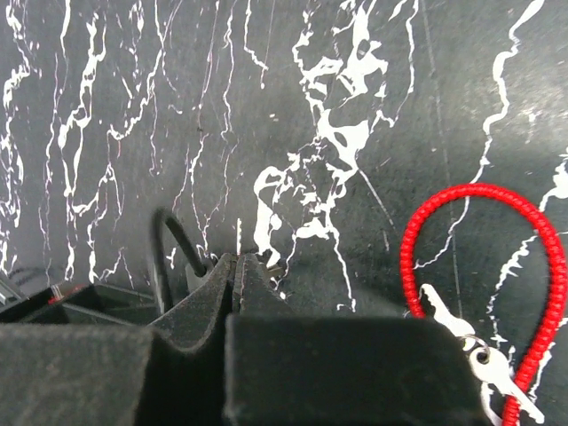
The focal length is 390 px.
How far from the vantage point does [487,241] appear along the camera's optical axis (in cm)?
16.9

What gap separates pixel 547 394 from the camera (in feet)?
0.537

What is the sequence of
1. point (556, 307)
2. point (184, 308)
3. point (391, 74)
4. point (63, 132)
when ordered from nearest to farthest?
point (184, 308) → point (556, 307) → point (391, 74) → point (63, 132)

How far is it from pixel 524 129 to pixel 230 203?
153 mm

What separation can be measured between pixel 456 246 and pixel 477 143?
4.5 cm

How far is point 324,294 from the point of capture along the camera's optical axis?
211mm

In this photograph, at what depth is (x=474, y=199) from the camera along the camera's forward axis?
0.555ft

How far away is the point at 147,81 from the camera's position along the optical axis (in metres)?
0.262

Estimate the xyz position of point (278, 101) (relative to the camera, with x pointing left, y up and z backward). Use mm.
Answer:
(4, 61, -212)

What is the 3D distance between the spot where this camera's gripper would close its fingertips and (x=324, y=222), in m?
0.071

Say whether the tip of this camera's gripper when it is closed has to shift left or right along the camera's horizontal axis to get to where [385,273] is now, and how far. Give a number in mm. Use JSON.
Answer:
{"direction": "right", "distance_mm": 68}

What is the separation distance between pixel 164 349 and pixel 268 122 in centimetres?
18.8

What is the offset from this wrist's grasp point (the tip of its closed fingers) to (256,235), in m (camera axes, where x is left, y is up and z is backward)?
(-0.002, 0.006, -0.081)

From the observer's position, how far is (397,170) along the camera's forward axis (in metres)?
0.184

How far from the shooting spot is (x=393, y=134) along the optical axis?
0.183 meters

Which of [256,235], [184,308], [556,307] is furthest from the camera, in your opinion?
[256,235]

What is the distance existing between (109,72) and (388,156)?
0.219 m

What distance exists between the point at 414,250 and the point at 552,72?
0.088 meters

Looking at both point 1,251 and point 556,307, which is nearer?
point 556,307

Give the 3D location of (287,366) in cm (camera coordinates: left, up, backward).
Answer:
(0.0, -1.3, -3.1)

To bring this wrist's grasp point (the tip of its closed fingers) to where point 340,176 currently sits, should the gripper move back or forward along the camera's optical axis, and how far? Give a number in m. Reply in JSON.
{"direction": "forward", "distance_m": 0.051}

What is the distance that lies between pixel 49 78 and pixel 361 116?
287 millimetres

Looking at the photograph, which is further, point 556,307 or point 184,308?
point 556,307

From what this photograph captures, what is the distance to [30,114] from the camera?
34.7 centimetres

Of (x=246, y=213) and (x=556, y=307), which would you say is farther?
(x=246, y=213)

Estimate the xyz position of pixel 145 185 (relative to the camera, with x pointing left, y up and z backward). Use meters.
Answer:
(0.102, 0.021, -0.276)

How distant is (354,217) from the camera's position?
0.198 meters
